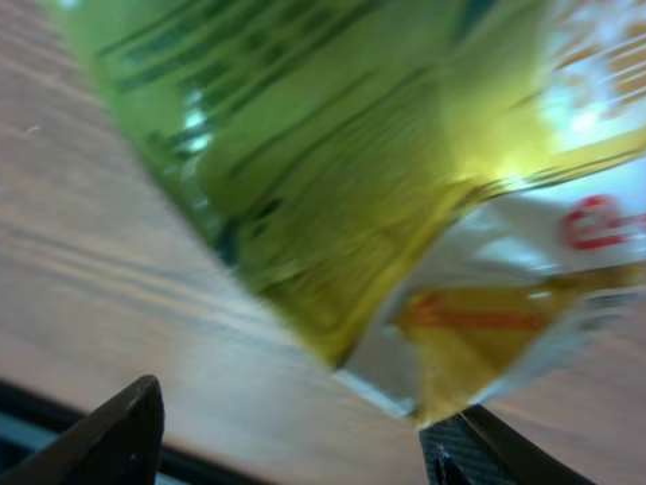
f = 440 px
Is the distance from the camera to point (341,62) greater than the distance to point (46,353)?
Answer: No
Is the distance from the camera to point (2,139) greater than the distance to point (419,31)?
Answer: Yes
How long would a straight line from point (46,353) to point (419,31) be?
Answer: Close to 9.7 inches.
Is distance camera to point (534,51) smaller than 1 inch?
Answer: No
